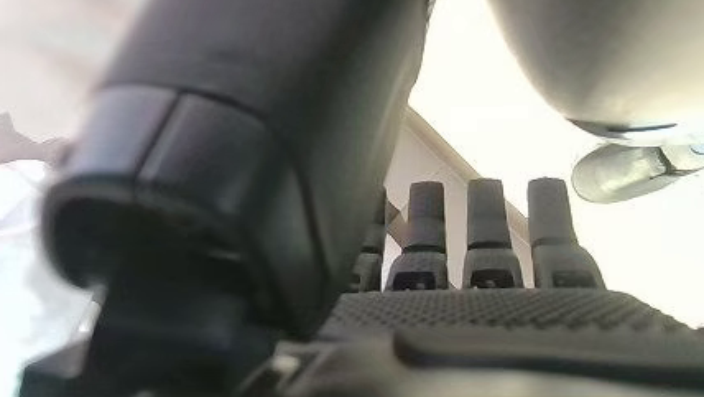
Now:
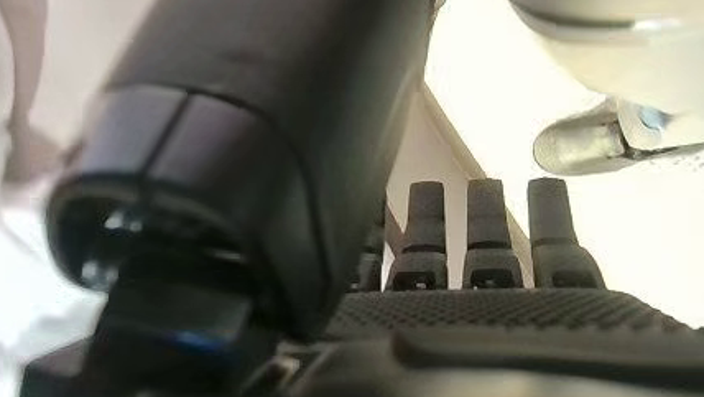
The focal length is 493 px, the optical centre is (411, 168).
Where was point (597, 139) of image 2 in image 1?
[635, 161]
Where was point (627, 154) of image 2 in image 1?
[669, 172]
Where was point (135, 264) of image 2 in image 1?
on the gripper
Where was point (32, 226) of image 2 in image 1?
out of view
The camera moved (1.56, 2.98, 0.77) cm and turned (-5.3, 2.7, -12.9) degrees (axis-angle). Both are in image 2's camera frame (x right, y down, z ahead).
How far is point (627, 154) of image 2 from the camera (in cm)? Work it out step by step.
Same point in image 1: (669, 172)
Lens distortion: small
With the camera's turn undone = (669, 172) rotated by (5.3, -2.7, 12.9) degrees = (638, 181)
Disparity in y = 181 - 154 = 27 px
Pixels from centre = 181 - 168 = 13 px
Depth = (focal length * move down - pixels from centre * move ahead) / disparity = (493 * 2.98 - 13 * 0.77) / 27 = (1469.14 - 10.01) / 27 = 1459.13 / 27 = 54.0 cm
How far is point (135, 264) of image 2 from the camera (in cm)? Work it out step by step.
Same point in image 1: it moves with the camera, so can't triangulate
Estimated depth ~ 5.5 cm
